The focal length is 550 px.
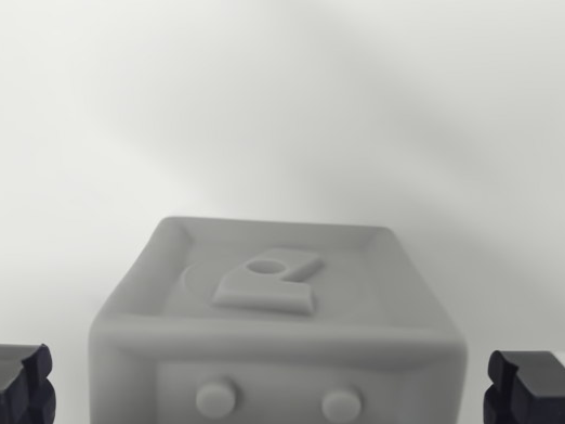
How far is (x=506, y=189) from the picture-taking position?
125 mm

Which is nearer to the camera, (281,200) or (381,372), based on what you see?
(381,372)

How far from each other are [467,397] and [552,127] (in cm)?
6.9

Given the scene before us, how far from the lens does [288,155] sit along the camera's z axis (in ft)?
0.403

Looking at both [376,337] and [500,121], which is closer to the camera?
[376,337]

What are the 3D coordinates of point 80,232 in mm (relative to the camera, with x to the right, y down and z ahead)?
(-47, 5, 128)

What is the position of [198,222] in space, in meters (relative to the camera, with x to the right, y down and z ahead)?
(-0.019, 0.003, 0.126)

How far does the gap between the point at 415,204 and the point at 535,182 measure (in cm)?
2.7

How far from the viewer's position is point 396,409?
0.085 meters

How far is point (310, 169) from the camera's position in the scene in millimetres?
124

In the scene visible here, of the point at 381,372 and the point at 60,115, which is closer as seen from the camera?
the point at 381,372

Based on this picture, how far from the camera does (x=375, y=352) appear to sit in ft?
0.269

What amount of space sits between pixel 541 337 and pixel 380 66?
0.077 meters

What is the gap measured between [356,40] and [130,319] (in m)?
0.073

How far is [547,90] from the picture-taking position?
119mm

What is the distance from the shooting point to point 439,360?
0.082 m

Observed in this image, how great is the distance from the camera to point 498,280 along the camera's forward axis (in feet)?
0.430

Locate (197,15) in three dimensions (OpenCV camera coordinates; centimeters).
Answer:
(-1.8, -4.1, 11.5)

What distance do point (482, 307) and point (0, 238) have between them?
0.378 ft

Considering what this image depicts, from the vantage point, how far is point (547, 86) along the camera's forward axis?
0.119m

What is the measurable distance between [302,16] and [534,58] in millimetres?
50
